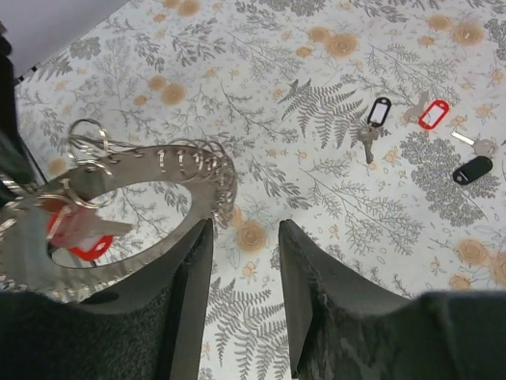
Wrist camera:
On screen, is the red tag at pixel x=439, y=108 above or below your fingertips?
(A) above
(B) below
A
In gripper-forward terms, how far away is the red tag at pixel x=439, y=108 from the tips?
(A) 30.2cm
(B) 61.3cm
A
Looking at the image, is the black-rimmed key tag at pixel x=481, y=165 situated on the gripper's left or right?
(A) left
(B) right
B
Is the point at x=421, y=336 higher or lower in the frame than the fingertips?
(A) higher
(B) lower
B
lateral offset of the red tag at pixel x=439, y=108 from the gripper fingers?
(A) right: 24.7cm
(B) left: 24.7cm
A
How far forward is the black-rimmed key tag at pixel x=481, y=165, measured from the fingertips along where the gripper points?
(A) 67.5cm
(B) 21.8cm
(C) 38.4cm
B
